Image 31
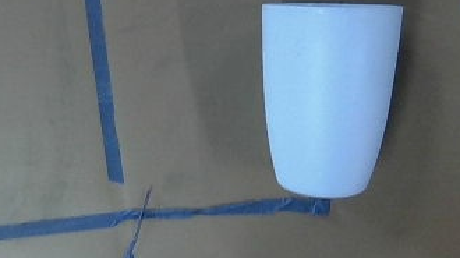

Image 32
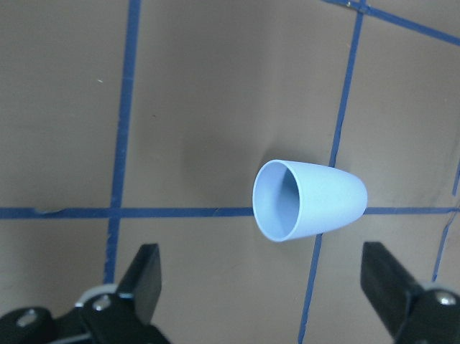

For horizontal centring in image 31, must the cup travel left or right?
left

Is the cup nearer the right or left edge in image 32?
right

